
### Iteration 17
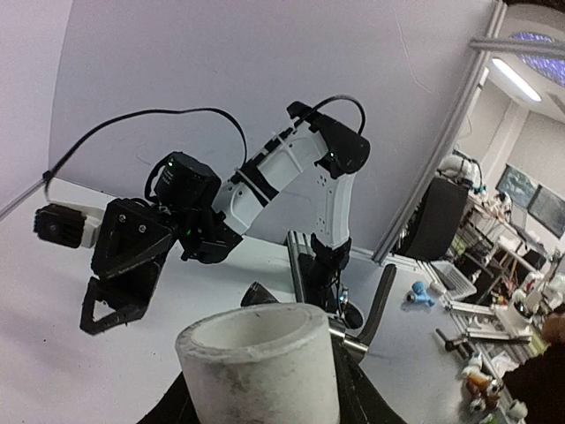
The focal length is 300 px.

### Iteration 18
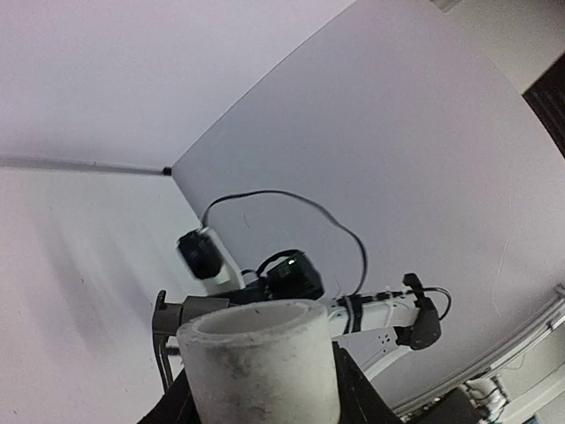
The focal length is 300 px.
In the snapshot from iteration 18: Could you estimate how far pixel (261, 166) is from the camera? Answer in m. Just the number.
0.855

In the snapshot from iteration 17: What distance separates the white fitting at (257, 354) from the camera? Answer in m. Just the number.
0.055


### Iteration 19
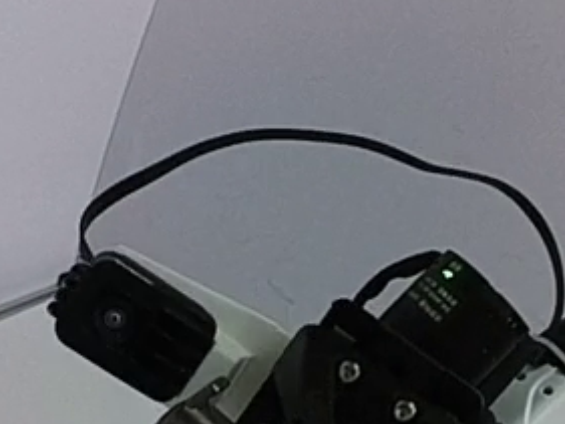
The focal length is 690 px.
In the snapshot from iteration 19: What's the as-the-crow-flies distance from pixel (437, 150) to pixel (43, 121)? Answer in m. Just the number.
0.459


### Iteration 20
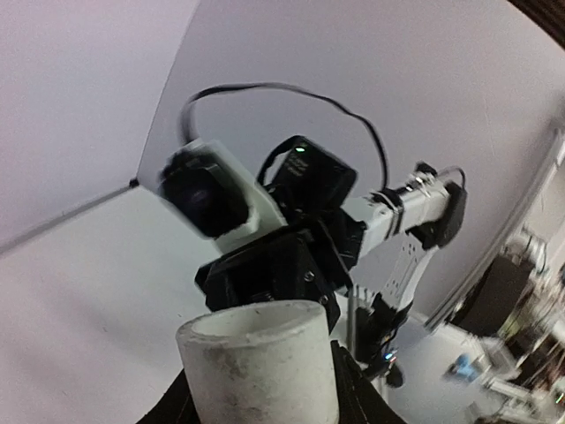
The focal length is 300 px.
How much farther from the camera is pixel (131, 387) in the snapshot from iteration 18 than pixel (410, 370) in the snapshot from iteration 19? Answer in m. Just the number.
0.150

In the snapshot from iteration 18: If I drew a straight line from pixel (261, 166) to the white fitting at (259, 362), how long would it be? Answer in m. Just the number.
0.816

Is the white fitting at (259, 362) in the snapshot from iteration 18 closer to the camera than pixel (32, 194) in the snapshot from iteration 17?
yes

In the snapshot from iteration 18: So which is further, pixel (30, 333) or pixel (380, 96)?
pixel (380, 96)

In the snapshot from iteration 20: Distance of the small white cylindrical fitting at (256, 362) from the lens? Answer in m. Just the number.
0.053

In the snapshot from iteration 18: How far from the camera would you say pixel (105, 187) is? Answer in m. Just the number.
0.632

